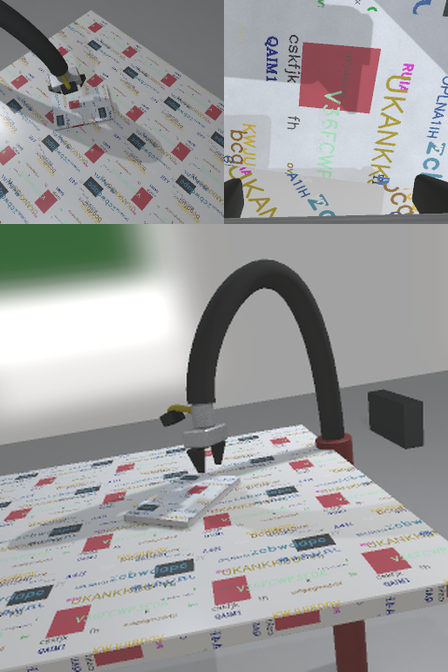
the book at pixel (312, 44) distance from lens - 13.9 cm
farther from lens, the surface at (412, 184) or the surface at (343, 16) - The surface at (412, 184)
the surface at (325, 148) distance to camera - 15.5 cm
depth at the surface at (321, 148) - 15.5 cm
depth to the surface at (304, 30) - 13.7 cm
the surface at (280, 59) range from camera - 14.1 cm
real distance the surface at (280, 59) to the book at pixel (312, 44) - 1.9 cm
